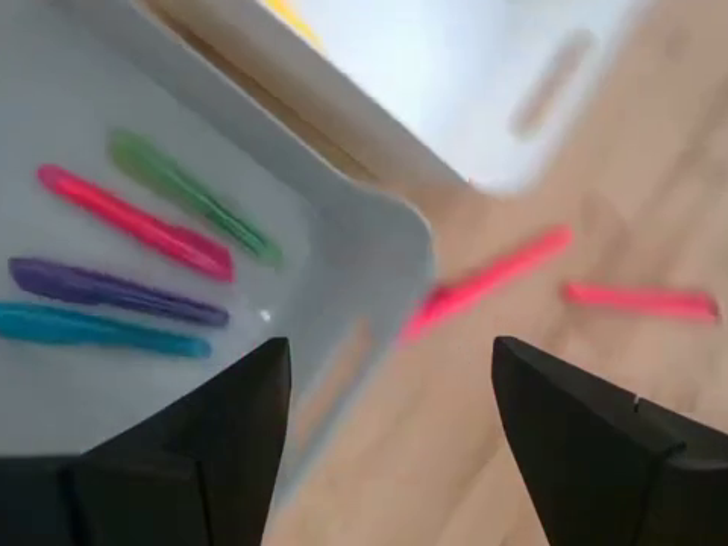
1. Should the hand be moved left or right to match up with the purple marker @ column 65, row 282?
left
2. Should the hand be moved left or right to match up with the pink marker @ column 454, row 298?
right
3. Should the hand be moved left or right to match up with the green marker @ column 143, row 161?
left
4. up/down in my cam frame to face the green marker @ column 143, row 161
up
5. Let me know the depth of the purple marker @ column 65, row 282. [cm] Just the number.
20.4
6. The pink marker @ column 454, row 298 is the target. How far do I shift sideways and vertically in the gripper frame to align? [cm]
right by 4.5; down by 4.7
